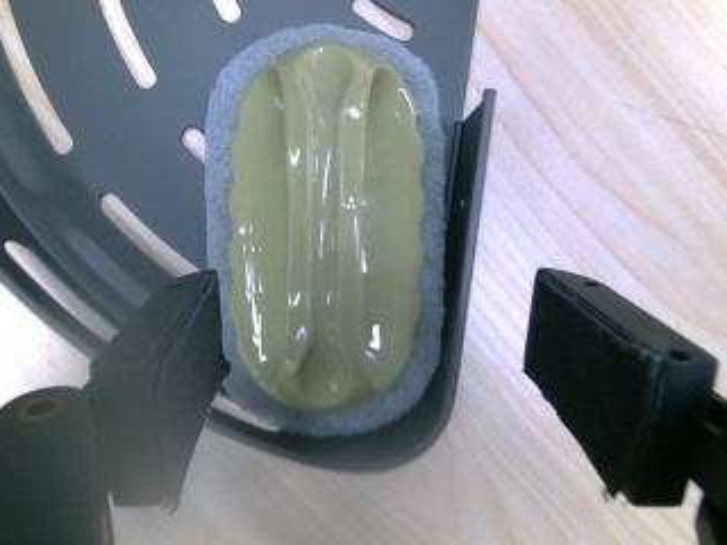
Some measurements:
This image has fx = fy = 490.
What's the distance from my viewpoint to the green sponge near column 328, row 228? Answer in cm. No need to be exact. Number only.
12
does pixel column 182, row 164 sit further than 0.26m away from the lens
no
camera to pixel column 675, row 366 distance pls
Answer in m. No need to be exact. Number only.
0.07
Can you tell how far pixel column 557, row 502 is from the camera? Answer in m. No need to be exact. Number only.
0.20
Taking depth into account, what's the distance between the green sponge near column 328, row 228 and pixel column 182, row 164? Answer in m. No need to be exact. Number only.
0.09
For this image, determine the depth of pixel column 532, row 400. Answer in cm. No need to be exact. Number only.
20
